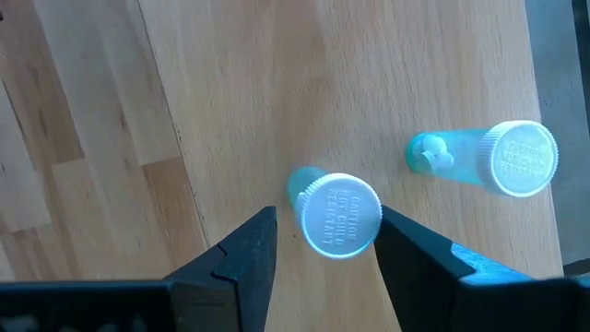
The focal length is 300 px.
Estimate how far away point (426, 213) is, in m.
0.165
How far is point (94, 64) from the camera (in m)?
0.264
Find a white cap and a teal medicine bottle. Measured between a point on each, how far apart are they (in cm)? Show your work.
White cap: pixel (338, 204), depth ≈ 9.1 cm
Teal medicine bottle: pixel (501, 158), depth ≈ 9.9 cm
Difference across the image ≈ 5.7 cm
Depth difference = 9.9 - 9.1 = 0.8 cm
Straight-line distance = √(difference across the image² + depth difference²) = √(5.7² + 0.8²) = 5.8 cm
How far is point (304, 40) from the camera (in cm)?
14.6
